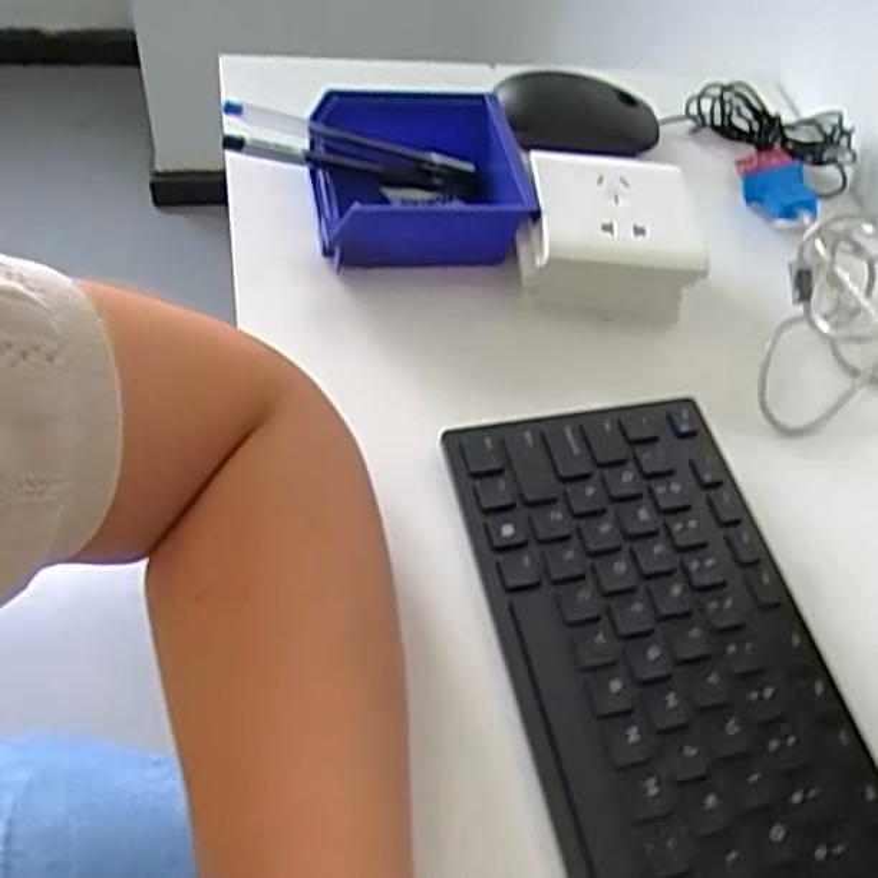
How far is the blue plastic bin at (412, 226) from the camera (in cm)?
50.6
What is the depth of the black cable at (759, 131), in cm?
59.7
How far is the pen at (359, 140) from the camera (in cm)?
51.1
